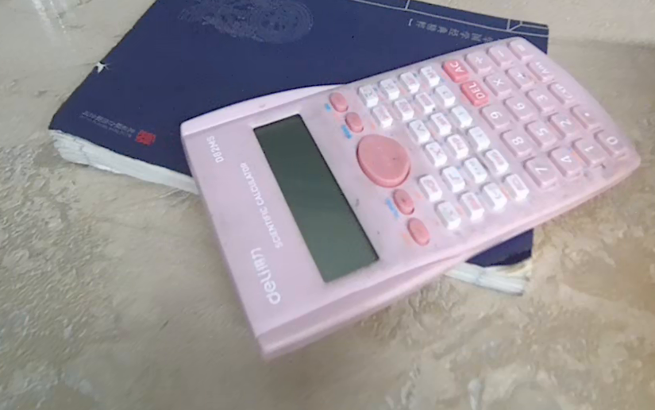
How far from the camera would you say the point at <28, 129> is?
Approximately 227 mm
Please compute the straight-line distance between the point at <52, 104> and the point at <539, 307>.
Approximately 214 mm
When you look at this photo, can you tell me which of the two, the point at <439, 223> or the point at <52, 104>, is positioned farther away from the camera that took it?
The point at <52, 104>
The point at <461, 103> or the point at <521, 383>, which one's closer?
The point at <521, 383>
